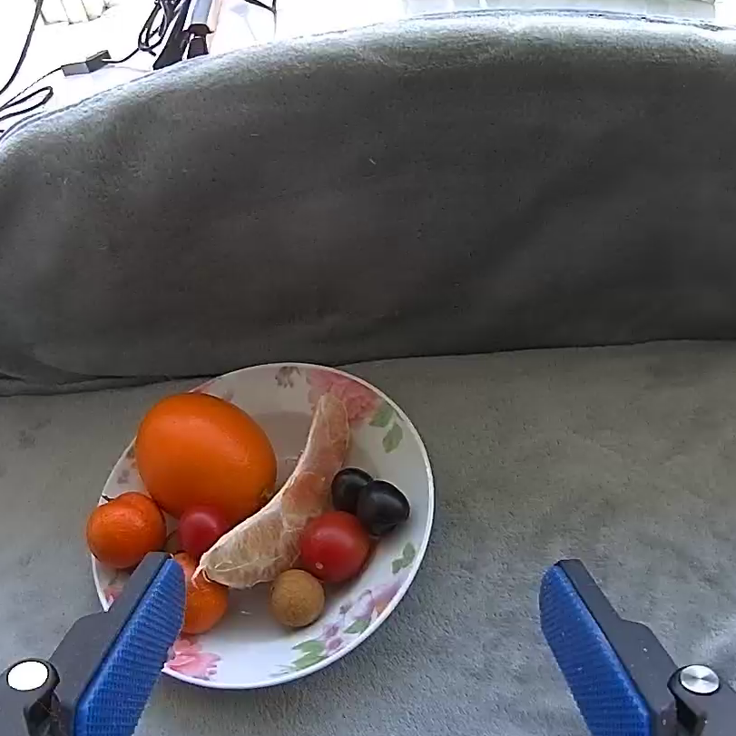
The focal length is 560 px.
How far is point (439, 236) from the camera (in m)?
0.27
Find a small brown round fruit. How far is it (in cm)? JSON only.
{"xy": [297, 599], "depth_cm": 23.3}
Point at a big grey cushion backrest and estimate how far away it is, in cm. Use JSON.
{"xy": [483, 181], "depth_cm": 24.1}
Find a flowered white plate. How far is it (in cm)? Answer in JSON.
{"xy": [246, 652], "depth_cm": 23.2}
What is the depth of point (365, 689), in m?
0.23
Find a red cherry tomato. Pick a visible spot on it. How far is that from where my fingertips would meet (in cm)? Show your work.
Where the fingertips would meet: at (363, 572), depth ≈ 12.9 cm
Red cherry tomato: at (337, 542), depth ≈ 24.4 cm
Ahead = object depth - fingertip depth = 24.4 - 12.9 = 11.5 cm
Right of the fingertips ≈ -1.1 cm
Down from the fingertips ≈ 1.8 cm
Straight-line distance = √(ahead² + right² + down²) = √(11.5² + (-1.1)² + 1.8²) = 11.7 cm
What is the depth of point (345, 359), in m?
0.35
